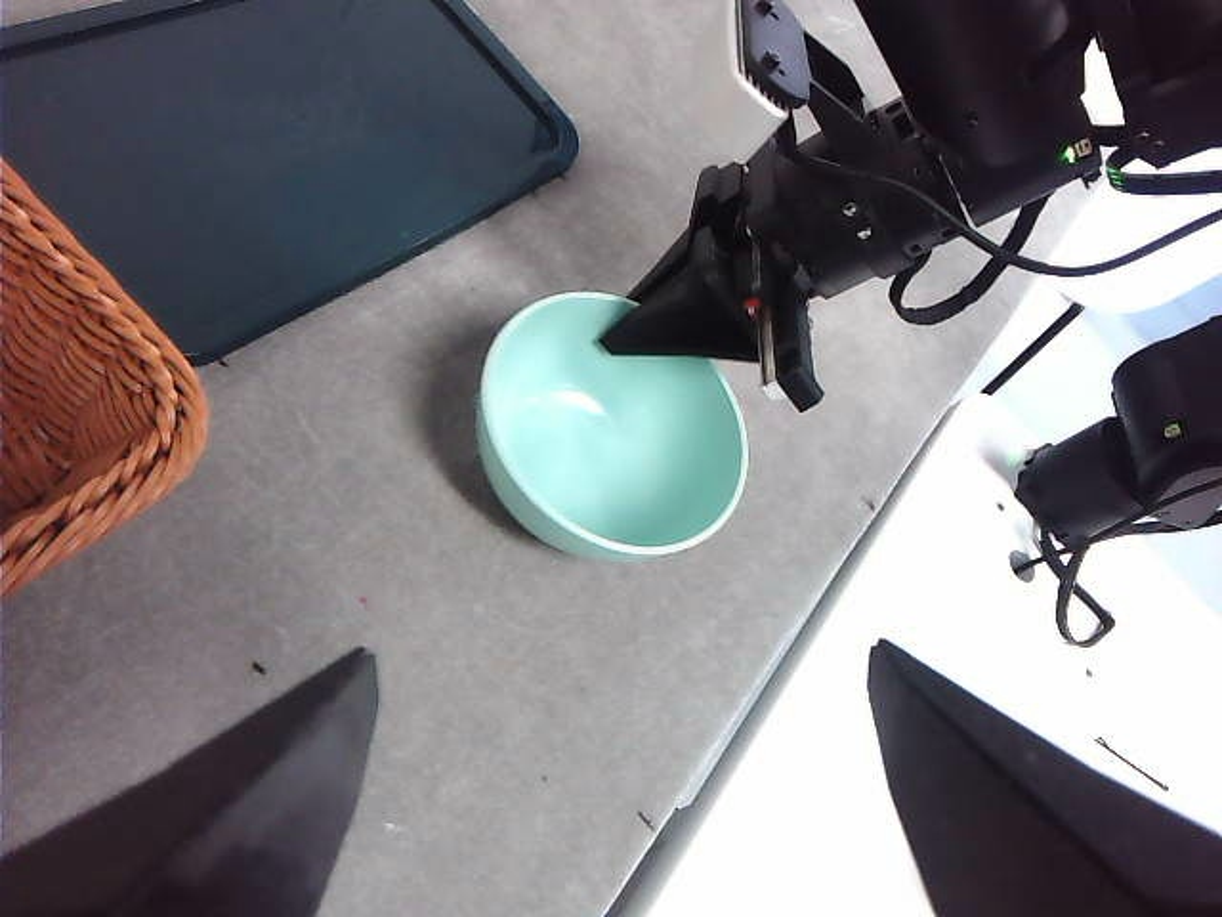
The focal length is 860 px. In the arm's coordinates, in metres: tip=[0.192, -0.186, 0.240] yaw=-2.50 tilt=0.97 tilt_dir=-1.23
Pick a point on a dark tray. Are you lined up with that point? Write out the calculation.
Dark tray: at (249, 153)
Going straight down, the gripper lands at: (375, 861)
Offset right in the image ≈ -0.100 m
Offset up in the image ≈ 0.281 m
Image right, in the arm's axes = (cos(yaw), sin(yaw)) = (cos(-2.50), sin(-2.50)) = (-0.801, -0.598)
Image up, in the arm's axes = (-sin(yaw), cos(yaw)) = (0.598, -0.801)
Move = offset right · image right + offset up · image up = -0.100 · (-0.801, -0.598) + 0.281 · (0.598, -0.801) = (0.248, -0.165) m
New position = tip + move = (0.192, -0.186) + (0.248, -0.165) = (0.440, -0.351) m
Distance to move = √(0.248² + (-0.165)²) = 0.298 m
Lined up (within 0.02 m)? 0.298 ≥ 0.02, so no
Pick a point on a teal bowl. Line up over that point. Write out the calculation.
Teal bowl: at (613, 457)
Going straight down, the gripper lands at: (375, 861)
Offset right in the image ≈ 0.083 m
Offset up in the image ≈ 0.174 m
Image right, in the arm's axes = (cos(yaw), sin(yaw)) = (cos(-2.50), sin(-2.50)) = (-0.801, -0.598)
Image up, in the arm's axes = (-sin(yaw), cos(yaw)) = (0.598, -0.801)
Move = offset right · image right + offset up · image up = 0.083 · (-0.801, -0.598) + 0.174 · (0.598, -0.801) = (0.038, -0.189) m
New position = tip + move = (0.192, -0.186) + (0.038, -0.189) = (0.230, -0.375) m
Distance to move = √(0.038² + (-0.189)²) = 0.193 m
Lined up before moving (within 0.02 m)? 0.193 ≥ 0.02, so no
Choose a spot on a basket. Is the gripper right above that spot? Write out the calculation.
Basket: at (104, 409)
Going straight down, the gripper lands at: (375, 861)
Offset right in the image ≈ -0.113 m
Offset up in the image ≈ 0.122 m
Image right, in the arm's axes = (cos(yaw), sin(yaw)) = (cos(-2.50), sin(-2.50)) = (-0.801, -0.598)
Image up, in the arm's axes = (-sin(yaw), cos(yaw)) = (0.598, -0.801)
Move = offset right · image right + offset up · image up = -0.113 · (-0.801, -0.598) + 0.122 · (0.598, -0.801) = (0.163, -0.030) m
New position = tip + move = (0.192, -0.186) + (0.163, -0.030) = (0.355, -0.216) m
Distance to move = √(0.163² + (-0.030)²) = 0.166 m
Lined up (within 0.02 m)? 0.166 ≥ 0.02, so no
